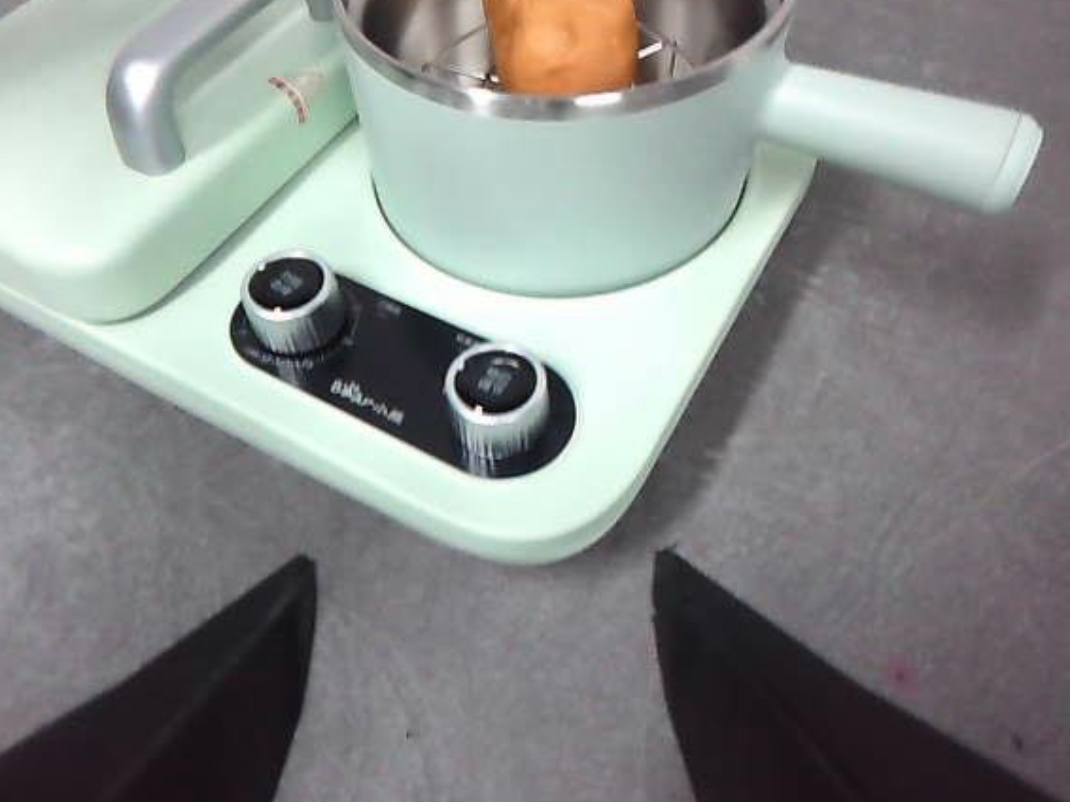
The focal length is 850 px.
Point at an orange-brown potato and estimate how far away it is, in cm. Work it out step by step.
Location: (560, 4)
Edge pixels: (484, 11), (634, 11)
Apparent size = 634 - 484 = 150 px
True size ~ 5.3 cm
Depth = focal length * true size / apparent size = 850 * 5.3 / 150 = 30.0 cm
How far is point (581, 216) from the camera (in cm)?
28.6
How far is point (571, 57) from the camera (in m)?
0.284
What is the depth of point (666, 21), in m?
0.347
